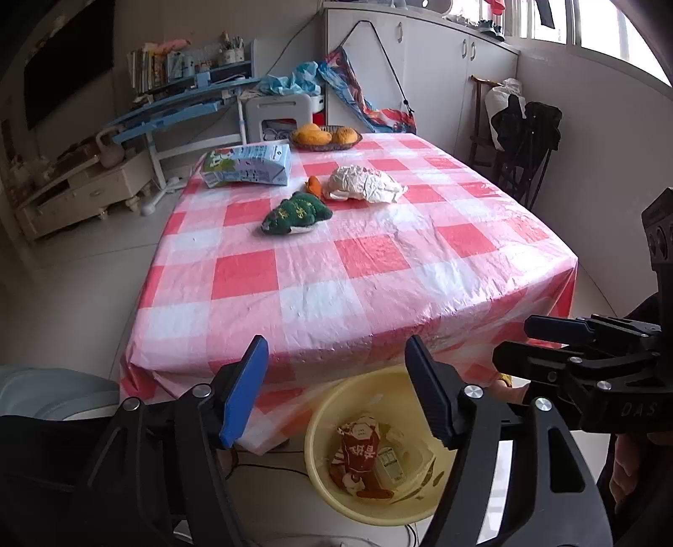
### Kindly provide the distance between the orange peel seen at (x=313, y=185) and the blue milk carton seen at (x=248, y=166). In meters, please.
Roughly 0.094 m in a straight line.

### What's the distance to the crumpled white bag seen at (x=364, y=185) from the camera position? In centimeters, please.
Roughly 28.8 cm.

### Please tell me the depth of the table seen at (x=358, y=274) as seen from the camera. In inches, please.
About 8.4 in from the camera.

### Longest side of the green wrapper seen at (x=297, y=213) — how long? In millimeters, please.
Approximately 64 mm.

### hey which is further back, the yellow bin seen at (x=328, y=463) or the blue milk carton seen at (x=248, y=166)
The yellow bin sits farther back.

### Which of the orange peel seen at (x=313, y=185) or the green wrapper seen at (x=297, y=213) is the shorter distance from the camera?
It looks like the green wrapper is nearer.

